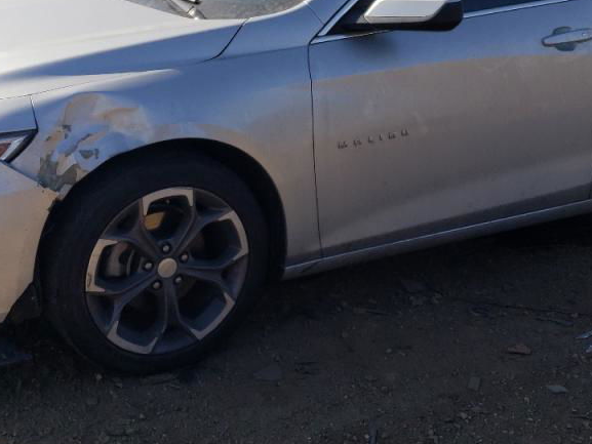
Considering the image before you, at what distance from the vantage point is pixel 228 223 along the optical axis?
359 centimetres

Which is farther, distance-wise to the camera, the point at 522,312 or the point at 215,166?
the point at 522,312

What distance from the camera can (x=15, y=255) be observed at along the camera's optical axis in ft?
10.8

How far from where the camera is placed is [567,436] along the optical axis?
3.36m

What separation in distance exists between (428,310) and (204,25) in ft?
4.56

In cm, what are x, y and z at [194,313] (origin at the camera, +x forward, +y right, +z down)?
(369, -34, 30)

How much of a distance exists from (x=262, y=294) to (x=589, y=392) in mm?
1212

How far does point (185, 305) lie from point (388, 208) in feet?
2.62

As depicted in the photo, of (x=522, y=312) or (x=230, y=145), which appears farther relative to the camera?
(x=522, y=312)

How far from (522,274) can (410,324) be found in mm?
678

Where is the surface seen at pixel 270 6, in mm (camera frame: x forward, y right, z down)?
(3779, -91, -764)

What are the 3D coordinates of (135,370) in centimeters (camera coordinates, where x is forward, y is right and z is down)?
(358, -52, 48)

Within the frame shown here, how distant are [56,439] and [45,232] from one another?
62 cm

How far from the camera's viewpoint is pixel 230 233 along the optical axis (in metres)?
3.62

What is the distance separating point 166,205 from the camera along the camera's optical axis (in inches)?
138

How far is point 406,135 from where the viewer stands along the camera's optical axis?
12.5ft

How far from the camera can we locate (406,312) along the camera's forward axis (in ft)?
13.5

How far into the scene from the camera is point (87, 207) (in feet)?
10.9

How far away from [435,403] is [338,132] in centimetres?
95

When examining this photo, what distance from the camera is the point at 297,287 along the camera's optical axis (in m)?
4.33
